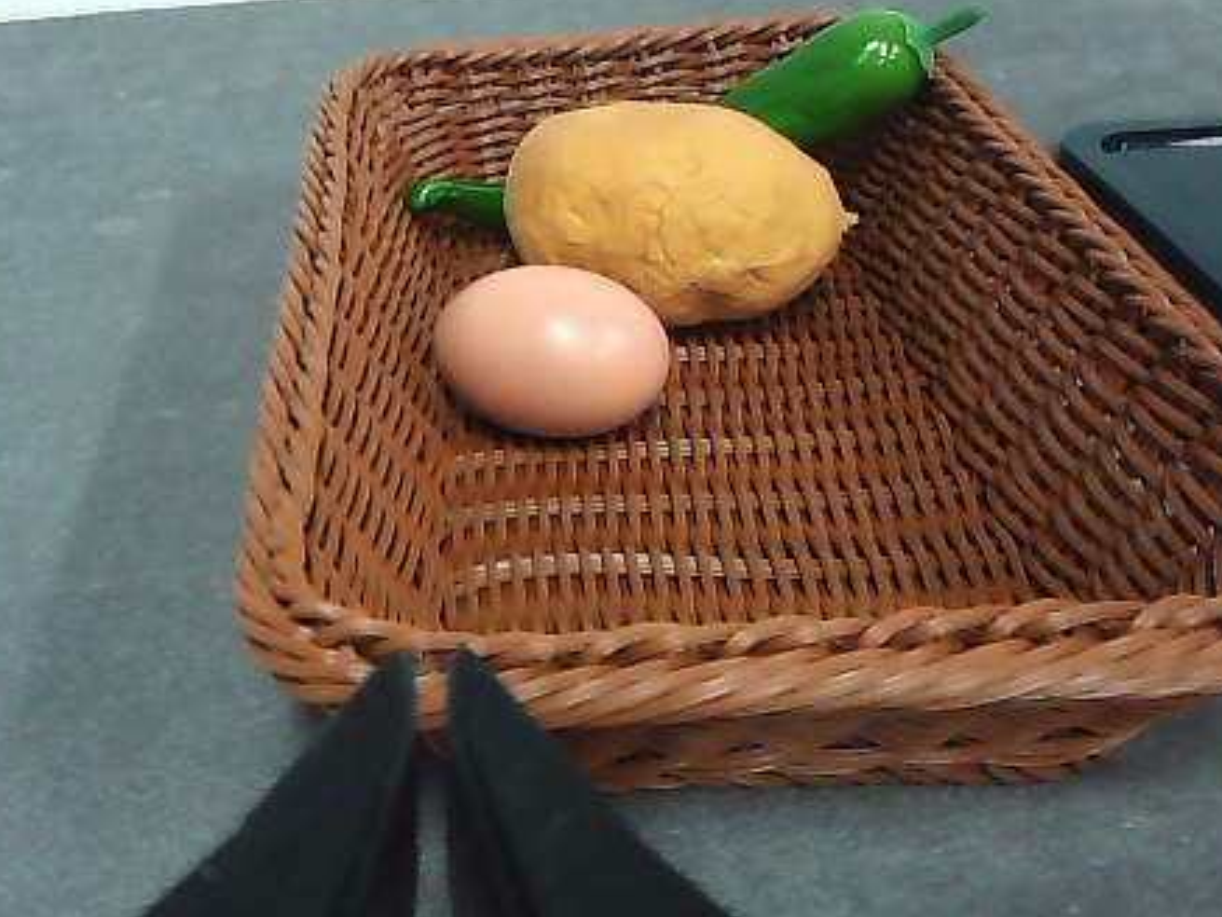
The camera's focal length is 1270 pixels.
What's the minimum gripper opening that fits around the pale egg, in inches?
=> Approx. 2.3 inches.
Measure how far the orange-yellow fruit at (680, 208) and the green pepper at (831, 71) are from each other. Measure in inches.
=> Approx. 3.4 inches.
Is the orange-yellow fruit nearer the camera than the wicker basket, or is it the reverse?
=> The wicker basket.
